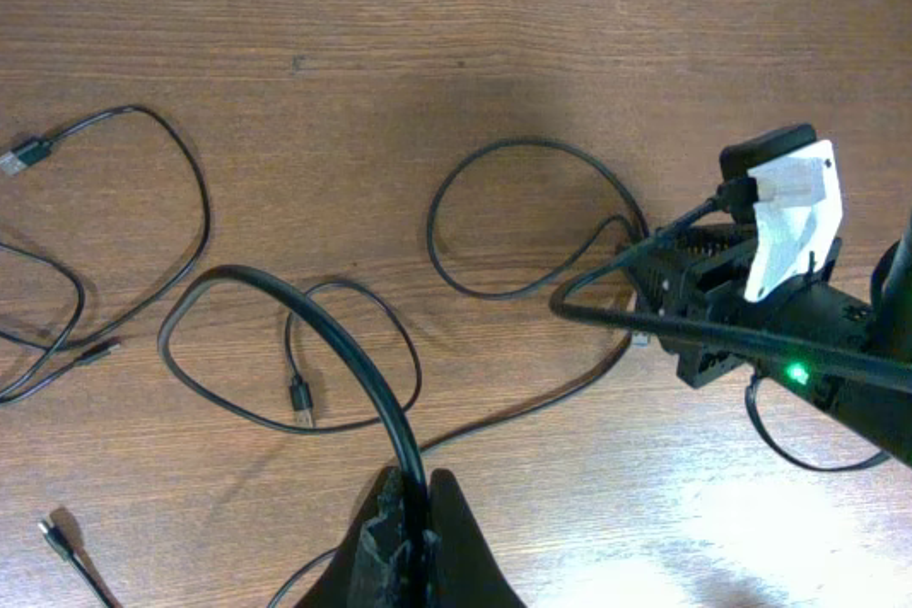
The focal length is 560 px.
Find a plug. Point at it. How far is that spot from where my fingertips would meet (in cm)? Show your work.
Where the fingertips would meet: at (424, 497), depth ≈ 9.5 cm
Plug: at (31, 149), depth ≈ 34.2 cm
Ahead = object depth − fingertip depth = 34.2 − 9.5 = 24.7 cm
Right of the fingertips ≈ -24.7 cm
Down from the fingertips ≈ -12.8 cm
Distance = √(ahead² + right² + down²) = √(24.7² + (-24.7)² + (-12.8)²) = 37.2 cm
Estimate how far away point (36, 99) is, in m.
0.35
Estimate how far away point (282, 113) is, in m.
0.38
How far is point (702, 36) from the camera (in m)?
0.43
